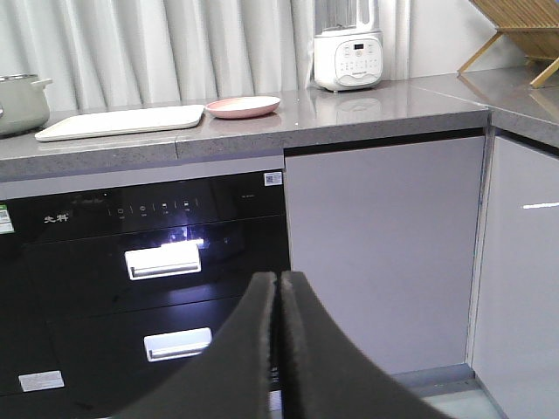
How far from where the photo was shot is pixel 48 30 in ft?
4.55

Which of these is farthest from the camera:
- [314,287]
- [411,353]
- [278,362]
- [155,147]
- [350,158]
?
[411,353]

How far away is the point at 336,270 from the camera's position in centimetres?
108.1

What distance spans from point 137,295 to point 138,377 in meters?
0.25

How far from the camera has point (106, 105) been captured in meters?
1.50

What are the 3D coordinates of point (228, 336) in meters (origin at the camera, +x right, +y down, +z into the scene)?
(-0.010, 0.027, 0.083)

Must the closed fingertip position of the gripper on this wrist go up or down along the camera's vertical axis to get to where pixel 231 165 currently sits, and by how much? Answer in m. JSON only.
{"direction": "up", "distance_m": 0.101}

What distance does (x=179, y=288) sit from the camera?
1.05 meters

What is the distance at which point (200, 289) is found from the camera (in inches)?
41.85

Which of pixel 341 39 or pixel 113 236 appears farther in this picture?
pixel 341 39

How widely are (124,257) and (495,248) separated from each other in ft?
2.84

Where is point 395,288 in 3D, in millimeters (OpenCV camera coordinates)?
(297, 236, 1120)

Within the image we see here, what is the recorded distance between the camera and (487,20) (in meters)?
1.52

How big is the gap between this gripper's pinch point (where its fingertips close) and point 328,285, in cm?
100.3

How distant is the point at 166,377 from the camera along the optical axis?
1.15 metres

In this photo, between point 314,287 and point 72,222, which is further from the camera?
point 314,287

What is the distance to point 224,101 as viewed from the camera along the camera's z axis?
4.003 feet

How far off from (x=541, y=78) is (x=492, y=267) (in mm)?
505

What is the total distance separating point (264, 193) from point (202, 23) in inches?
29.03

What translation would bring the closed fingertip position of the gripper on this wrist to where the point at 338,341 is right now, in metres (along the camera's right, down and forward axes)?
(0.011, -0.003, -0.038)

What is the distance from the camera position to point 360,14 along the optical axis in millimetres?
1334

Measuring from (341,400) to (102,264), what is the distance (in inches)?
41.03

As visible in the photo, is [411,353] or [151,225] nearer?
[151,225]

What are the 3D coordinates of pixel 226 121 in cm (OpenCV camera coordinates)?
(-13.1, -18.6, 106.3)

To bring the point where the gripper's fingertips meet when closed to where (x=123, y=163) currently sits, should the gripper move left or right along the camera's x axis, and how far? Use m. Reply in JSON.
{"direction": "left", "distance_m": 0.329}

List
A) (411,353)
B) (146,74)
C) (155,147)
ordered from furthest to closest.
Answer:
1. (146,74)
2. (411,353)
3. (155,147)

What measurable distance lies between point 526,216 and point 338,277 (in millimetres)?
438
